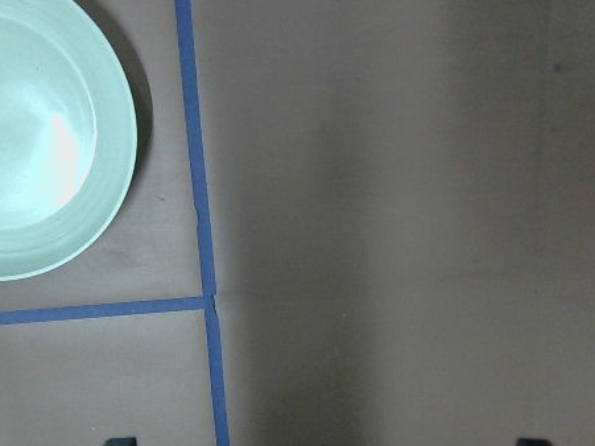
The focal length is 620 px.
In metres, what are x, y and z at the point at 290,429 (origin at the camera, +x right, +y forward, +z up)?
(-0.005, 0.482, -0.164)

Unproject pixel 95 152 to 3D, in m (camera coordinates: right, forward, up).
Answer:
(-0.134, 0.406, 0.047)

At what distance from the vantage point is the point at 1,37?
1.253 feet

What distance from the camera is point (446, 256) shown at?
45.4 cm

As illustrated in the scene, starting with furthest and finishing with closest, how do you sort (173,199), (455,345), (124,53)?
(455,345) → (173,199) → (124,53)

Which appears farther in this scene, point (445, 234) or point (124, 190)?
point (445, 234)

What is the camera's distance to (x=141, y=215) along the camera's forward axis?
0.425m

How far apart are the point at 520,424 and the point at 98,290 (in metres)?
0.347

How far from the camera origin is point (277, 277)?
0.446 m

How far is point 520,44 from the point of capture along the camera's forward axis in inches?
16.40

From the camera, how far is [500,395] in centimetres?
48.8

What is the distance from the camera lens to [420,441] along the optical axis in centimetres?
49.5

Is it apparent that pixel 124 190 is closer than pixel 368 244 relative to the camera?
Yes

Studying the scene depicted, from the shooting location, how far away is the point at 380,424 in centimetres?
48.7

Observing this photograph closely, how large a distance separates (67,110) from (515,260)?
332 millimetres

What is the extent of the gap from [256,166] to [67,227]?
13.5 centimetres

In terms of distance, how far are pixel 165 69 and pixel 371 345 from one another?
24.8cm

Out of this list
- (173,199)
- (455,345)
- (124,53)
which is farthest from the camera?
(455,345)

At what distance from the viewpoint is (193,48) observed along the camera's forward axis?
1.303ft

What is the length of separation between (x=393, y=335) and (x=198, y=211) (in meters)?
0.174

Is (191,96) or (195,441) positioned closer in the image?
(191,96)

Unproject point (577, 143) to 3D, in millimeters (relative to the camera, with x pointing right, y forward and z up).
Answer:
(194, 440, 55)

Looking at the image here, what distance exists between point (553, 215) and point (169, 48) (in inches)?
11.51
